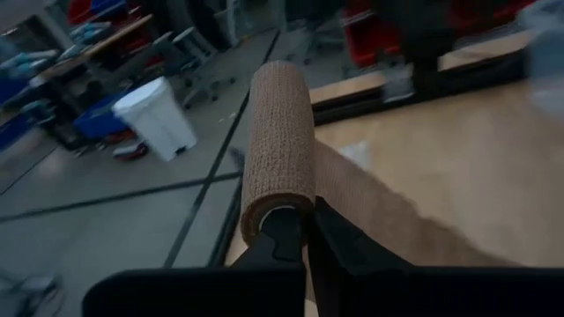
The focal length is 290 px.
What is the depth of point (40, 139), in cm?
479.0
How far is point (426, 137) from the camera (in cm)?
49.1
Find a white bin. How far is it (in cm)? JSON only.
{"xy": [147, 108], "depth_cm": 230.4}
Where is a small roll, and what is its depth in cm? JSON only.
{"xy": [278, 180], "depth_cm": 9.5}
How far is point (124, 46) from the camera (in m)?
3.473
